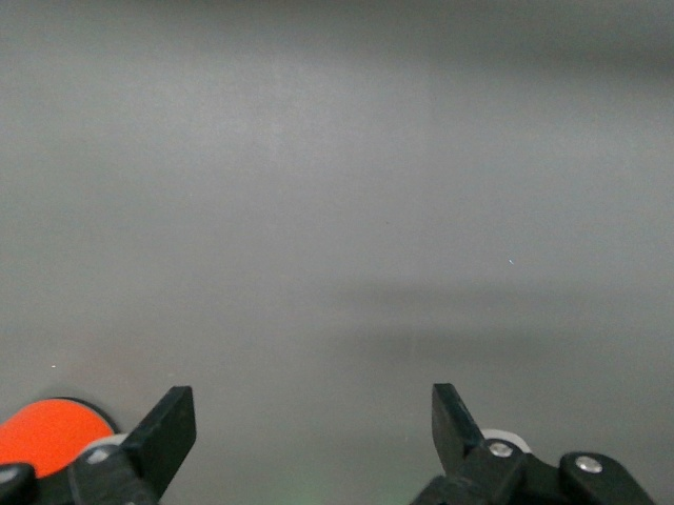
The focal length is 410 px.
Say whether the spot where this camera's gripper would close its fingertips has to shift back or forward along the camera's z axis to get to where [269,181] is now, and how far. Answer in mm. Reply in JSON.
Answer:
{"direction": "forward", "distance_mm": 416}

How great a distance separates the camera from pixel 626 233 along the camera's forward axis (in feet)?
1.94

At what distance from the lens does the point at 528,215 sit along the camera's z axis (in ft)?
1.93

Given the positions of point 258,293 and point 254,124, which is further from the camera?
point 258,293

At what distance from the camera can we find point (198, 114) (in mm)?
564

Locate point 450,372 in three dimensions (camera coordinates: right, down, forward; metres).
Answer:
(0.170, 0.179, 0.629)

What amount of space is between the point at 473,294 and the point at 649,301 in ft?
0.87

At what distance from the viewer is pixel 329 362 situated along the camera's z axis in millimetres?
628

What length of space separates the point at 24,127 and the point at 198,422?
1.645 feet

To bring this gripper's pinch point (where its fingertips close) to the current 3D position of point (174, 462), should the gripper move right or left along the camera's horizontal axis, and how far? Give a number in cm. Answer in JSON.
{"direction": "left", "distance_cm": 4.4}

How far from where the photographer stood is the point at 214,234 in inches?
23.38

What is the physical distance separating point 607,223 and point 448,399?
0.58m

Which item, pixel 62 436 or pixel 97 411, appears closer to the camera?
pixel 62 436

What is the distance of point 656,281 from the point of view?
23.71 inches

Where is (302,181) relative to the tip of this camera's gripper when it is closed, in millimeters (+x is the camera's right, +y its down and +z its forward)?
(-43, -170, 416)

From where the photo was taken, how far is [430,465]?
0.66 meters

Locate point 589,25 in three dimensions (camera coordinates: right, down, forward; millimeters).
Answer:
(332, -309, 539)

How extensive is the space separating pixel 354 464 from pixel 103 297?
0.47 meters

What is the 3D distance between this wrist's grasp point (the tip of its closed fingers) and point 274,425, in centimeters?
53.3

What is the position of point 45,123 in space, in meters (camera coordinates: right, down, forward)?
(-0.413, -0.187, 0.567)

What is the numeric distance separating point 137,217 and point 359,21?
0.41 m

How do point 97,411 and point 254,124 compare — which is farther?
point 97,411

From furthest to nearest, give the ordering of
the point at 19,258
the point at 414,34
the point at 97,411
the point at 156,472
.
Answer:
the point at 97,411 → the point at 19,258 → the point at 414,34 → the point at 156,472

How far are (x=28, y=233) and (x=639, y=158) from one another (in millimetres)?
886

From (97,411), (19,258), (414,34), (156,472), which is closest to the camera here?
(156,472)

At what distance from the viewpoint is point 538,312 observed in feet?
2.01

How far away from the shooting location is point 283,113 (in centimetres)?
56.3
